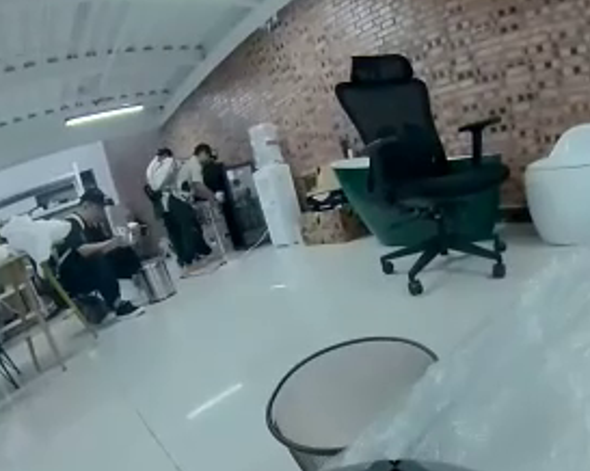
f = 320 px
**Who's closer to the camera, the spot at pixel (117, 327) or the spot at pixel (288, 173)?**
the spot at pixel (117, 327)

**Check whether the spot at pixel (385, 290) lies at a greater depth than the spot at pixel (457, 42). (yes/no)**
no

**Looking at this photo, what's the depth of the spot at pixel (295, 150)?**
around 12.0 feet

